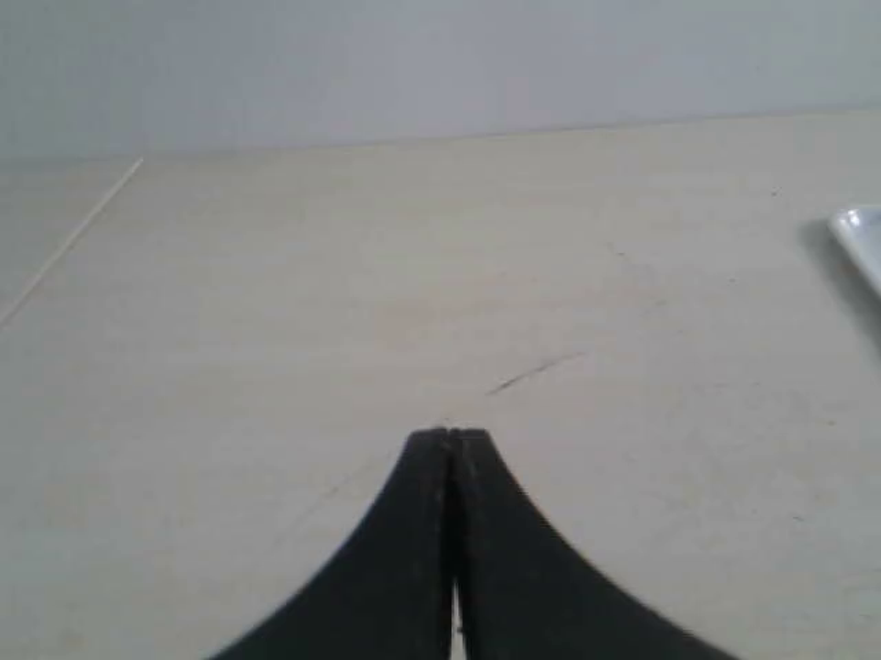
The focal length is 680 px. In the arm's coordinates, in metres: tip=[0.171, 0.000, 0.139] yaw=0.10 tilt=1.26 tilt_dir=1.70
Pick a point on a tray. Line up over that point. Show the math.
Tray: at (861, 241)
Spot straight below the gripper: below the picture
Offset right in the picture ≈ 0.263 m
Offset up in the picture ≈ 0.299 m
Picture right, in the arm's axes = (cos(yaw), sin(yaw)) = (cos(0.10), sin(0.10)) = (0.995, 0.100)
Picture up, in the arm's axes = (-sin(yaw), cos(yaw)) = (-0.100, 0.995)
Move = offset right × picture right + offset up × picture up = 0.263 × (0.995, 0.100) + 0.299 × (-0.100, 0.995) = (0.232, 0.324) m
Target = tip + move = (0.171, 0.000) + (0.232, 0.324) = (0.403, 0.324) m
Length of the move = √(0.232² + 0.324²) = 0.398 m
Lined up before moving (within 0.02 m)? 0.398 ≥ 0.02, so no
